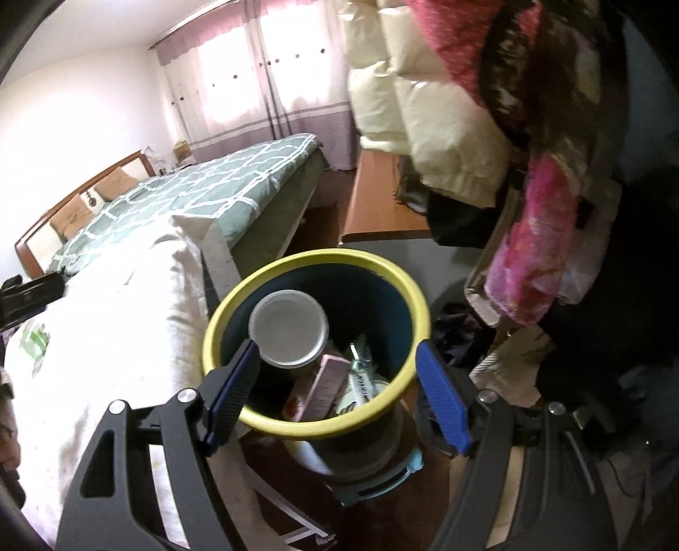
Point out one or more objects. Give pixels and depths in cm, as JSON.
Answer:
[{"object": "pink box", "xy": [323, 386], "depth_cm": 30.4}, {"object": "yellow-rimmed bin", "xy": [384, 261], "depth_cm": 30.0}, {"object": "white plastic cup", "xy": [288, 327], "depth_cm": 30.6}]

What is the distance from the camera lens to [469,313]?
24.80 inches

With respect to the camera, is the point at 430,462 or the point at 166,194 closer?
the point at 430,462

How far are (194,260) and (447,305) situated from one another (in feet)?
2.074

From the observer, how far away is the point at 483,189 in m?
0.212

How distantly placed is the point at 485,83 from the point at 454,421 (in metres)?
0.196

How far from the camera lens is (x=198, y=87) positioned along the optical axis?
2.218 m

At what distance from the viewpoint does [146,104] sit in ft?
6.757

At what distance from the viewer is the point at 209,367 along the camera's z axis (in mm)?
217

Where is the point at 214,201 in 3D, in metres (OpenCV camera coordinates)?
(-0.530, -0.335, 1.016)

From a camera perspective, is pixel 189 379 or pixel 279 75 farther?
pixel 279 75

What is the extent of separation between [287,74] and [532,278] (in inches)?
119.97

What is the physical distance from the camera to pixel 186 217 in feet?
1.383

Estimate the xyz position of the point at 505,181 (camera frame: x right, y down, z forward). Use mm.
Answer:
(171, -98, 210)

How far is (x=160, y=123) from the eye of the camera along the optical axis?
7.812ft

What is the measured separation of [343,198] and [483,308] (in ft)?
6.952

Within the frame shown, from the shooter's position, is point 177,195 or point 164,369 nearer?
point 164,369

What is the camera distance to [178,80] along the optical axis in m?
2.128
